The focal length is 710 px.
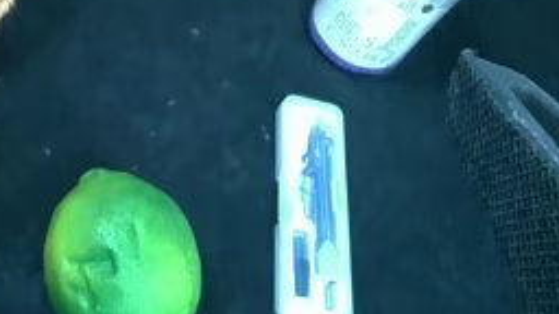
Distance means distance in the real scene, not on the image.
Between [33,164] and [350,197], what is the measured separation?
0.173m

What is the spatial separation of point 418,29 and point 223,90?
11.4 centimetres

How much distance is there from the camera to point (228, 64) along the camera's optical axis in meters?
0.413

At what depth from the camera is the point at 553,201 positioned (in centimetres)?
10.8

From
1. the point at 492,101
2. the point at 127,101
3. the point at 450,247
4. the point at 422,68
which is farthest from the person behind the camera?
the point at 422,68

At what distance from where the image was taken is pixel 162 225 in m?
0.284

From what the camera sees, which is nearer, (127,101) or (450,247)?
(127,101)

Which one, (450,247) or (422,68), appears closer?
(450,247)

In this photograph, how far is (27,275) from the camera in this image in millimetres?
310

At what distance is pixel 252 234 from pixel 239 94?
8.4 centimetres

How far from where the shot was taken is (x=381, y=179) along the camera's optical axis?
1.378 feet

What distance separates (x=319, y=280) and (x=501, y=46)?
0.784 feet

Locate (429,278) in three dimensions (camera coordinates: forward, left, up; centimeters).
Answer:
(40.3, -7.6, -6.3)

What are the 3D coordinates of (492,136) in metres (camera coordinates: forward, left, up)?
(0.122, -0.033, 0.004)

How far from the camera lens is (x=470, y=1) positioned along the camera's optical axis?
0.523 meters

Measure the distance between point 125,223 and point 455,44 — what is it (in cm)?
29.9

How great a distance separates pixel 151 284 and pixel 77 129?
0.380ft

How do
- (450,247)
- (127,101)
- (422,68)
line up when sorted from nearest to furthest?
(127,101)
(450,247)
(422,68)

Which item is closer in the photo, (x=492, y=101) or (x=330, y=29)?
(x=492, y=101)

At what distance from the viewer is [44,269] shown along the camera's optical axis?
315 mm

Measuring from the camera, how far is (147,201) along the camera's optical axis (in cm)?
28.7

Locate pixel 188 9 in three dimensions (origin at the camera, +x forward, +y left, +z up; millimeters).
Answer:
(420, 55, 89)

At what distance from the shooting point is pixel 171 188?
1.186 ft
